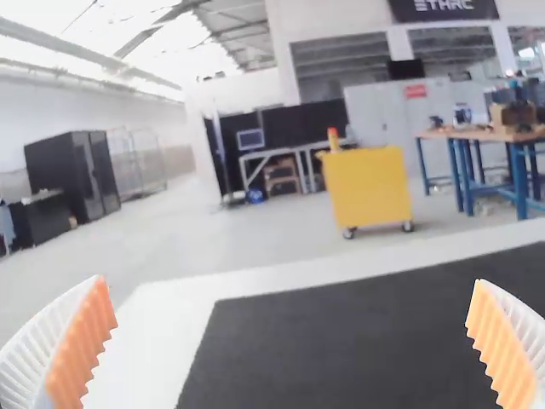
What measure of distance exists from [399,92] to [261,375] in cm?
492.4

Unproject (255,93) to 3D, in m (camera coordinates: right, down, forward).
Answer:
(-0.519, -1.605, 6.137)

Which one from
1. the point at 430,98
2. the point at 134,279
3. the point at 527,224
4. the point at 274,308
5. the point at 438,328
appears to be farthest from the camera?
the point at 430,98

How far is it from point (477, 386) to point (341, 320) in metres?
0.300

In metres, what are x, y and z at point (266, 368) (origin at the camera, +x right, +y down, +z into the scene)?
(-0.037, 0.211, 0.609)

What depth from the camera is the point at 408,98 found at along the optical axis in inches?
200.15

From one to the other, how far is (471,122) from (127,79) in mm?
5309

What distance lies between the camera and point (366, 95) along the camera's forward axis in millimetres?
5147

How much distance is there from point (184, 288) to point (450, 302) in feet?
1.975

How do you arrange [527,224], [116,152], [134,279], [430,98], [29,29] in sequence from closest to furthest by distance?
[527,224]
[134,279]
[29,29]
[430,98]
[116,152]

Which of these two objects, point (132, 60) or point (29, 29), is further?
point (132, 60)

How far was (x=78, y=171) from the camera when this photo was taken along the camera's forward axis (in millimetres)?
5355

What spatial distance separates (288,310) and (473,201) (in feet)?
10.553

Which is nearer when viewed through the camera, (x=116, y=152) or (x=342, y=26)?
(x=342, y=26)

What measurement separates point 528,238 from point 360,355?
55.9 cm

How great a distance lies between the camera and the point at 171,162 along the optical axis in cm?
741.8

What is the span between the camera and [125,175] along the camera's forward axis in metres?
6.413

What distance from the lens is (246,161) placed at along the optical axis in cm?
537.5

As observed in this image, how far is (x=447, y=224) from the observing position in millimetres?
3265

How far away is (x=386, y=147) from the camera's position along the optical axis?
10.212 ft

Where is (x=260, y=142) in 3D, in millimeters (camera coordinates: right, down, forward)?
(-384, -804, 5346)

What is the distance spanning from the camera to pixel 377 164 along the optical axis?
3.157 m
